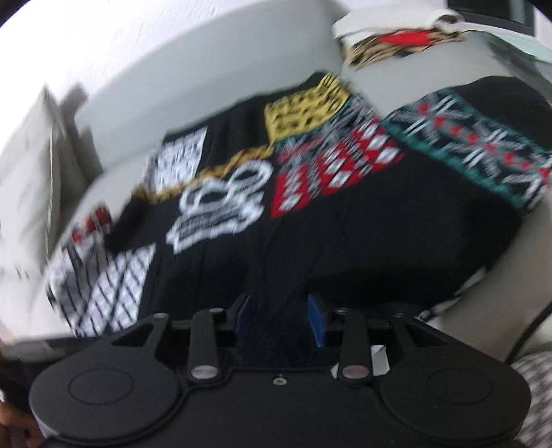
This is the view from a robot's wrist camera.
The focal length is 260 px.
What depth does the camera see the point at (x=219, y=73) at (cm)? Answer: 49.1 centimeters.
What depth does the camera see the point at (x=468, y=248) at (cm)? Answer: 15.9 centimeters.
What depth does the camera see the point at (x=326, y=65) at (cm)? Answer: 45.3 centimeters.
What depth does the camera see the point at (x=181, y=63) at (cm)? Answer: 47.9 centimeters.
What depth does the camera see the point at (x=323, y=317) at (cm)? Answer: 9.7 centimeters.
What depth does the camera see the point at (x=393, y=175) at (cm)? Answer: 22.5 centimeters.
